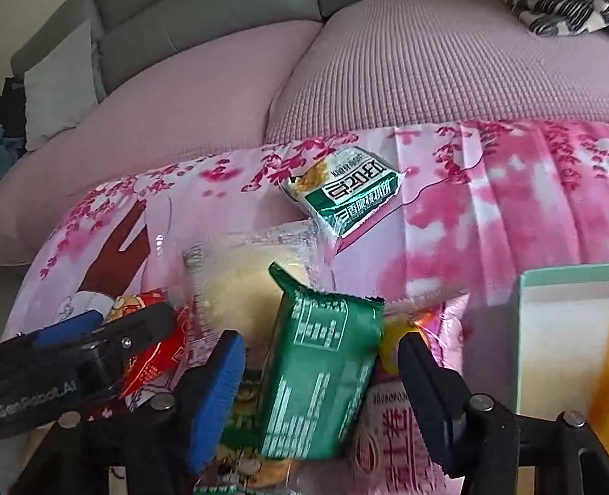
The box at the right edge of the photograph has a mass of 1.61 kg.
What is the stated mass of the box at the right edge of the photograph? The stated mass of the box is 1.61 kg.
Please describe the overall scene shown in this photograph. Several wrapped snack packets lie on a surface covered with a pink and white floral cloth, with a black gripper reaching in from the foreground. A pink and grey sofa stands in the background. Part of a light-coloured box with a green edge is visible on the right.
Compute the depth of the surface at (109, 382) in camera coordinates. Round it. Seen from the camera, the surface at (109, 382) lies at a depth of 0.10 metres.
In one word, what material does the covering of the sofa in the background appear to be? Fabric
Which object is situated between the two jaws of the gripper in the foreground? A green packet with white printing is between the two jaws.
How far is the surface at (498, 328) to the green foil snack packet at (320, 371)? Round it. The Euclidean distance from the surface at (498, 328) to the green foil snack packet at (320, 371) measures 0.10 metres.
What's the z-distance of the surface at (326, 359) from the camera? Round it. From the viewpoint of this photo, the surface at (326, 359) is 0.12 metres away.
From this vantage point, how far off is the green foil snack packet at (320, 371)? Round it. The distance between the lens and the green foil snack packet at (320, 371) is 0.12 metres.
